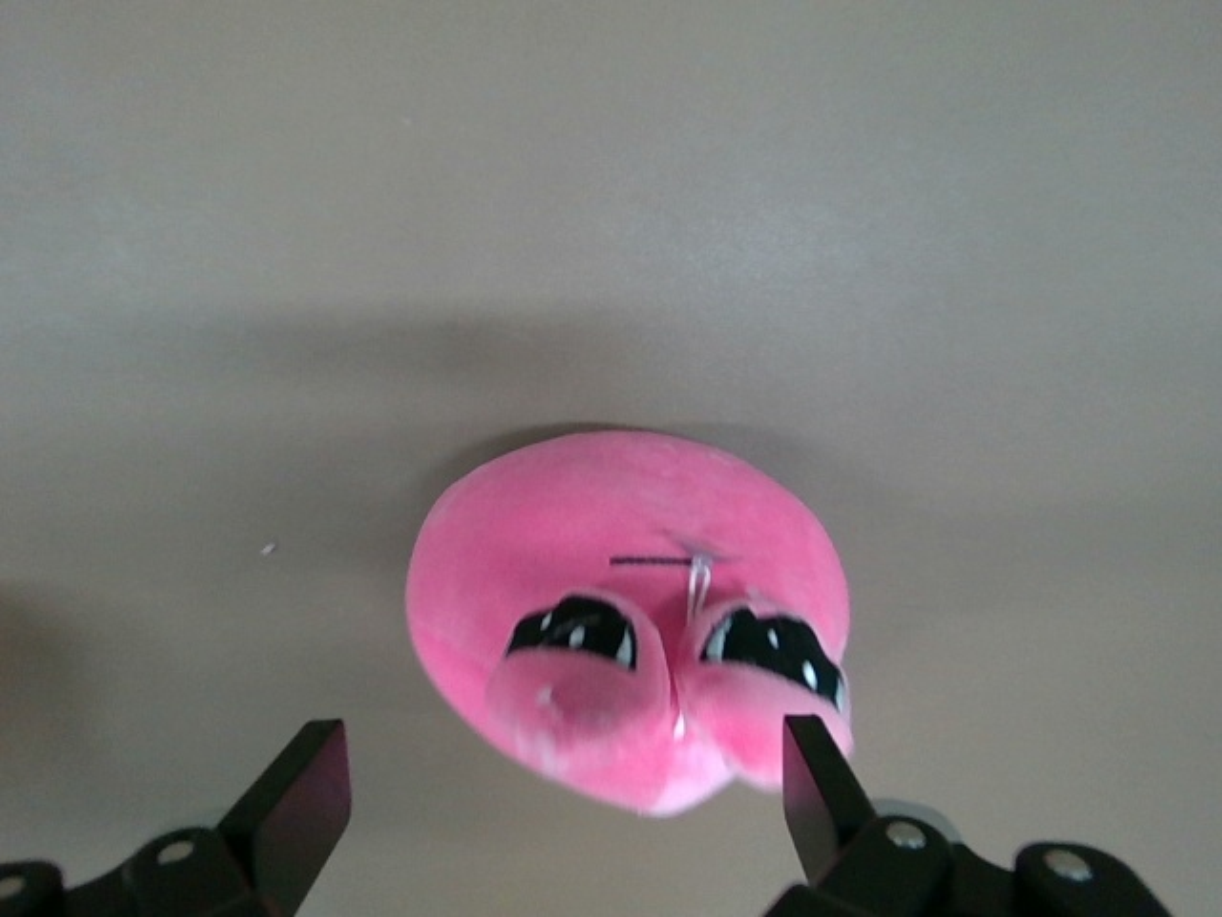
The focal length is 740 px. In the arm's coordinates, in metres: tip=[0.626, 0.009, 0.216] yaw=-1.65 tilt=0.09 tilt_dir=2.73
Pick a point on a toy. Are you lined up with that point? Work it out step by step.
Toy: at (631, 602)
Spot straight below the gripper: (581, 631)
Error right in the image ≈ 0.014 m
Error up in the image ≈ -0.003 m
Image right, in the arm's axes = (cos(yaw), sin(yaw)) = (cos(-1.65), sin(-1.65)) = (-0.079, -0.997)
Image up, in the arm's axes = (-sin(yaw), cos(yaw)) = (0.997, -0.079)
Move = error right × image right + error up × image up = 0.014 × (-0.079, -0.997) + (-0.003) × (0.997, -0.079) = (-0.004, -0.014) m
Goal = tip + move = (0.626, 0.009) + (-0.004, -0.014) = (0.622, -0.005) m
Distance to move = √((-0.004)² + (-0.014)²) = 0.015 m
Lined up (within 0.02 m)? 0.015 < 0.02, so yes
